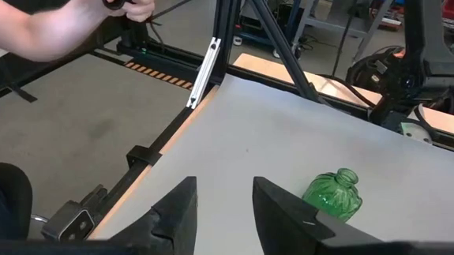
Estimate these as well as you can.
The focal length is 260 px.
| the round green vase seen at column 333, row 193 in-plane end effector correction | right by 16.1 centimetres, then down by 12.3 centimetres |
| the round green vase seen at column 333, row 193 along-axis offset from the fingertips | 19.3 centimetres |
